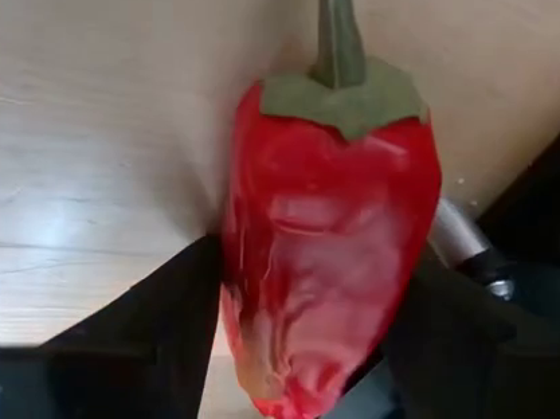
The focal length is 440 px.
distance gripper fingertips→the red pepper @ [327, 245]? 4 centimetres
